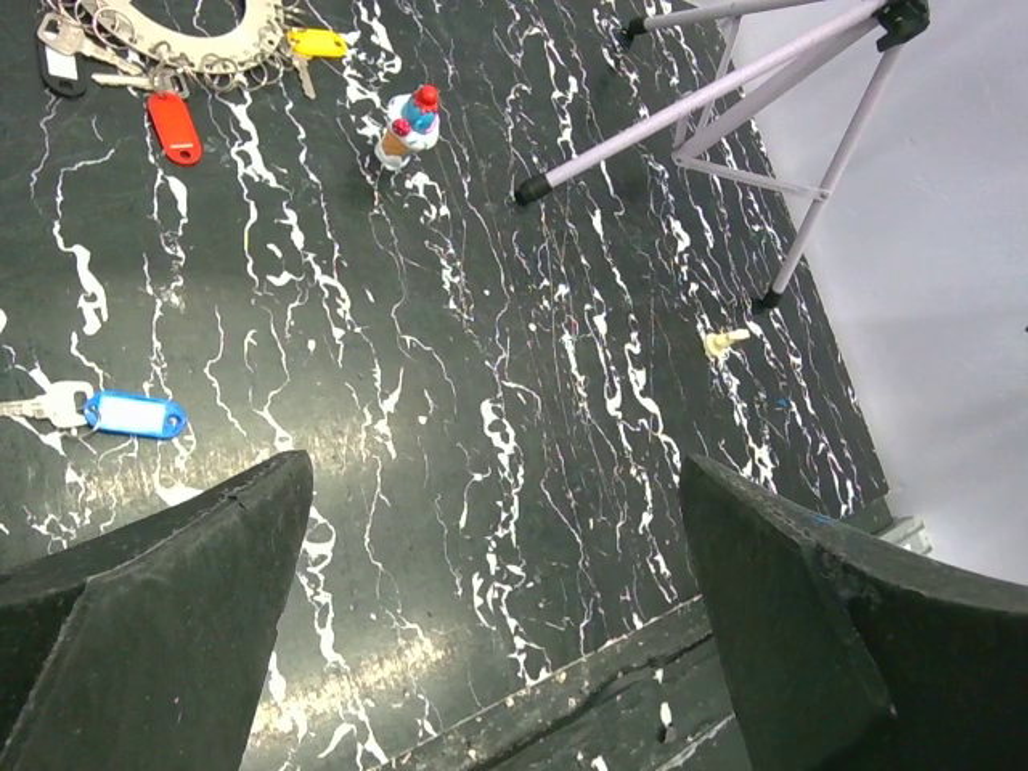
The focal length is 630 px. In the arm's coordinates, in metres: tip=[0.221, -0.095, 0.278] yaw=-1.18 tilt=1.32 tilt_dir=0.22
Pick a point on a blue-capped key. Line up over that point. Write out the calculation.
Blue-capped key: pixel (113, 410)
Where the gripper would land: (235, 567)
Gap right in the picture ≈ -0.077 m
Gap up in the picture ≈ 0.075 m
Picture right, in the arm's axes = (cos(yaw), sin(yaw)) = (cos(-1.18), sin(-1.18)) = (0.381, -0.925)
Picture up, in the arm's axes = (-sin(yaw), cos(yaw)) = (0.925, 0.381)
Move = gap right × picture right + gap up × picture up = -0.077 × (0.381, -0.925) + 0.075 × (0.925, 0.381) = (0.040, 0.100) m
Goal = tip + move = (0.221, -0.095) + (0.040, 0.100) = (0.261, 0.005) m
Length of the move = √(0.040² + 0.100²) = 0.108 m
Lined up already (within 0.02 m)? 0.108 ≥ 0.02, so no
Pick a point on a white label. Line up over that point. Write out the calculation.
White label: pixel (61, 65)
Where the gripper would land: (235, 567)
Gap right in the picture ≈ -0.147 m
Gap up in the picture ≈ 0.277 m
Picture right, in the arm's axes = (cos(yaw), sin(yaw)) = (cos(-1.18), sin(-1.18)) = (0.381, -0.925)
Picture up, in the arm's axes = (-sin(yaw), cos(yaw)) = (0.925, 0.381)
Move = gap right × picture right + gap up × picture up = -0.147 × (0.381, -0.925) + 0.277 × (0.925, 0.381) = (0.200, 0.242) m
Goal = tip + move = (0.221, -0.095) + (0.200, 0.242) = (0.421, 0.147) m
Length of the move = √(0.200² + 0.242²) = 0.314 m
Lined up already (within 0.02 m)? 0.314 ≥ 0.02, so no
